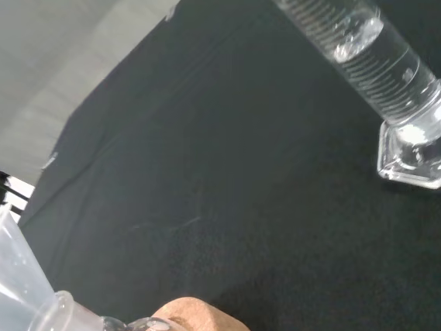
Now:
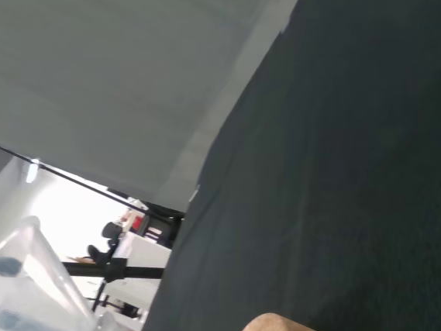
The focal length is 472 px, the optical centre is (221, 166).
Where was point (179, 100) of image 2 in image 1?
[31, 52]
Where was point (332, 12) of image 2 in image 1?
[229, 26]
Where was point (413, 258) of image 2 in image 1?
[305, 264]
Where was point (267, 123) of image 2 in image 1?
[153, 112]
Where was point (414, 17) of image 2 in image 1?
[311, 66]
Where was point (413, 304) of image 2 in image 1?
[304, 297]
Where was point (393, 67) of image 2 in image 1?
[291, 103]
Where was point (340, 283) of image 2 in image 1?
[239, 275]
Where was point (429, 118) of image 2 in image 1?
[322, 158]
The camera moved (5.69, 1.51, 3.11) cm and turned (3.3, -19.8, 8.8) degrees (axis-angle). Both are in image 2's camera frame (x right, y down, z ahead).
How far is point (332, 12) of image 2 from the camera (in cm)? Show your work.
Same point in image 1: (229, 26)
Lens distortion: small
With the camera's turn undone = (229, 26) rotated by (-3.3, 19.8, -8.8) degrees = (377, 35)
Disparity in x = 377 - 332 = 45 px
Pixels from centre = 377 - 221 = 156 px
Depth = (focal length * move right - pixels from centre * move ahead) / disparity = (472 * 5.69 - 156 * 3.11) / 45 = (2685.68 - 485.16) / 45 = 2200.52 / 45 = 48.9 cm
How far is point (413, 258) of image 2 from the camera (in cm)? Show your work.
Same point in image 1: (305, 264)
Lens distortion: small
With the camera's turn undone = (305, 264) rotated by (-3.3, 19.8, -8.8) degrees = (514, 279)
Disparity in x = 514 - 413 = 101 px
Pixels from centre = 514 - 221 = 293 px
Depth = (focal length * move right - pixels from centre * move ahead) / disparity = (472 * 5.69 - 293 * 3.11) / 101 = (2685.68 - 911.23) / 101 = 1774.45 / 101 = 17.6 cm
